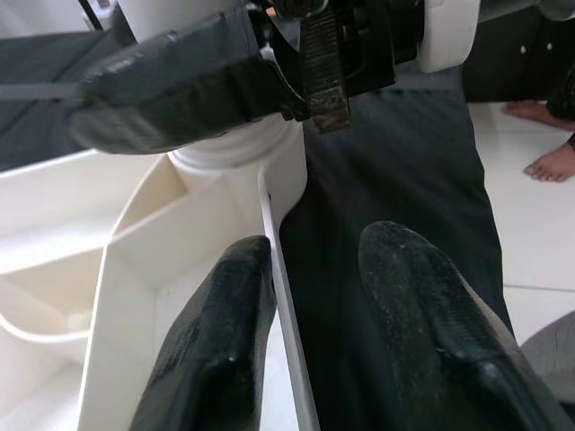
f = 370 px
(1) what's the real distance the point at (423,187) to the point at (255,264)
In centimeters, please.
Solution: The distance is about 12.1 cm.
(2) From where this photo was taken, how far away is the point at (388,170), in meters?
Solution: Somewhere near 0.180 m.
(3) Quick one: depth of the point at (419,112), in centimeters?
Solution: The camera is 20.7 cm from the point at (419,112).
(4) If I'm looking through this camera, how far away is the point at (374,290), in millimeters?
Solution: Roughly 82 mm.
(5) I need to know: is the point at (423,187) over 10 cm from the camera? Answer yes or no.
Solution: yes
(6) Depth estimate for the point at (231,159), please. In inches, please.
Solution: That's 5.6 in.
